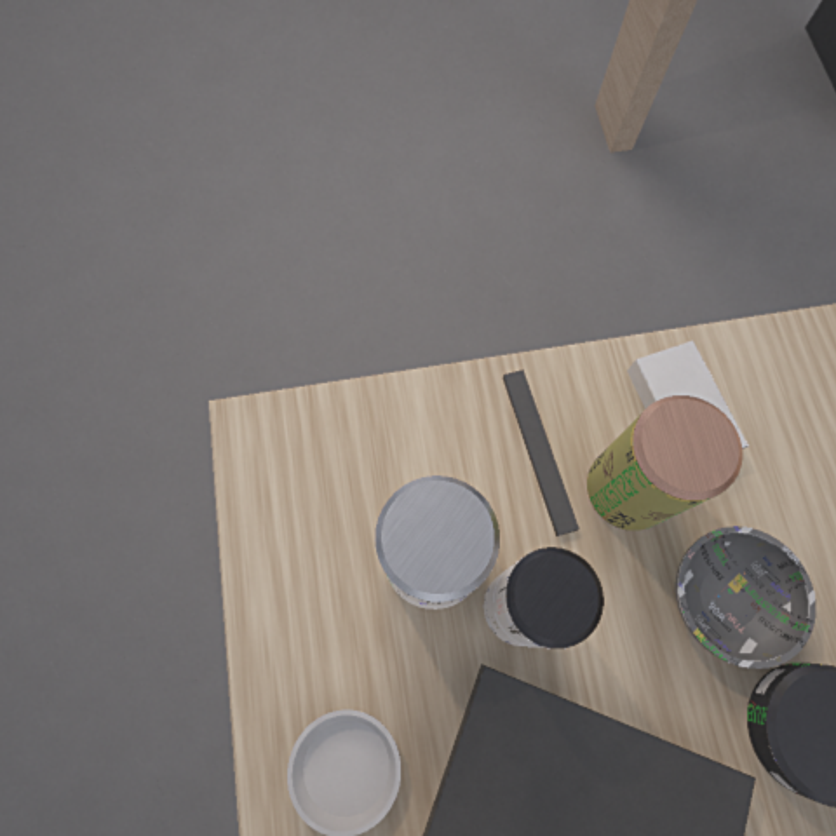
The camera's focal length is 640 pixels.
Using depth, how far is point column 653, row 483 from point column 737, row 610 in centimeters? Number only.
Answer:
16.3
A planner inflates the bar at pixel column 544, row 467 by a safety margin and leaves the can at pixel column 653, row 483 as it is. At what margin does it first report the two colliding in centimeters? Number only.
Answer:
1.6
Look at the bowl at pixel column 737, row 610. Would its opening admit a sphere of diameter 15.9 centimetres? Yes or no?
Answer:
no
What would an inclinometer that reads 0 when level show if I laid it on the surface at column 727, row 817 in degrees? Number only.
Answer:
0
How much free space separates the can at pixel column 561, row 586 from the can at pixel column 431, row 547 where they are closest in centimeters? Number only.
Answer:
0.8
